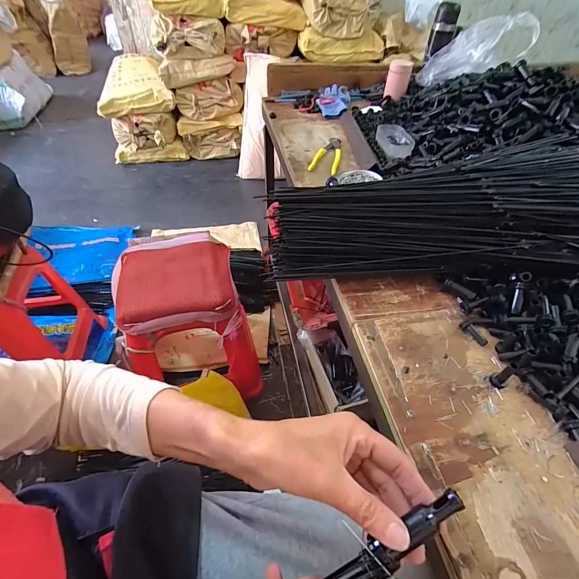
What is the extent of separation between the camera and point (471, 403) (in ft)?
1.225

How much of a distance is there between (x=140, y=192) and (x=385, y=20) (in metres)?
1.550

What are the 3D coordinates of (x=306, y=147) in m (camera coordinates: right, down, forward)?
(0.042, -0.353, 0.832)

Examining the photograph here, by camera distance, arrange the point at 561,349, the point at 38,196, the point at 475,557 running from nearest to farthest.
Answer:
the point at 475,557, the point at 561,349, the point at 38,196

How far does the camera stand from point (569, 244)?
44.9 centimetres

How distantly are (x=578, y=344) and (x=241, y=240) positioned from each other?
1.479 metres

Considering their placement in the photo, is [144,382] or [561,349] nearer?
[144,382]

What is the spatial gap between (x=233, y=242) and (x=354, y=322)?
1315mm

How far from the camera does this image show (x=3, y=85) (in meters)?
2.061

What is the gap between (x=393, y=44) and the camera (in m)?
1.740

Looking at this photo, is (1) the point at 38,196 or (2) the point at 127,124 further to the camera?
(2) the point at 127,124

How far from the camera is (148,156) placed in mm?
2113

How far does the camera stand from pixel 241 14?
5.844ft

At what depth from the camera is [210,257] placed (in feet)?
2.978

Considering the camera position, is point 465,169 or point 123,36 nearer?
point 465,169

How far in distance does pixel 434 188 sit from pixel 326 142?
402 millimetres

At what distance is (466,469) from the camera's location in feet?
1.067

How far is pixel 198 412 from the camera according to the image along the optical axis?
27.3 centimetres

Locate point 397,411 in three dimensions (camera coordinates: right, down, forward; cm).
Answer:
(11.9, 13.5, 36.4)

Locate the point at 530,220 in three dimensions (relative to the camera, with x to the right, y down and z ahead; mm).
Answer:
(337, -96, 466)

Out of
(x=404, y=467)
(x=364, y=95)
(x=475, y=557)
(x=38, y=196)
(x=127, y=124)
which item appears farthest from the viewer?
(x=127, y=124)

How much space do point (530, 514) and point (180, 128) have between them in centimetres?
234.8

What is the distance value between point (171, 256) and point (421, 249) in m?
0.660
